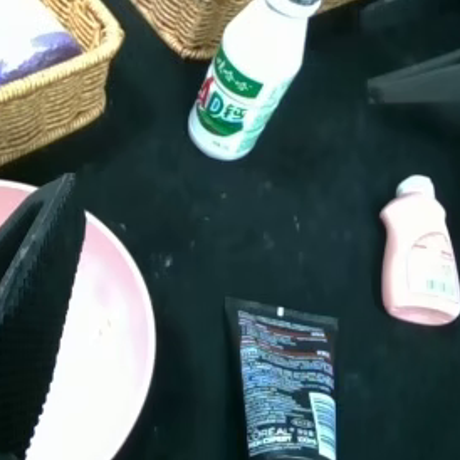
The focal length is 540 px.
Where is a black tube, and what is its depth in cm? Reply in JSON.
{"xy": [282, 390], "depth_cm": 29.1}
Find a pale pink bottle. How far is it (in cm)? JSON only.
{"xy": [418, 254], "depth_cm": 37.1}
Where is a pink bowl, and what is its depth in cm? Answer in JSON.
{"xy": [108, 341], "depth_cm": 27.2}
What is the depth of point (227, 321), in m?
0.33
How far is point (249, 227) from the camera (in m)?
0.37
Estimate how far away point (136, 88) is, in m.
0.40
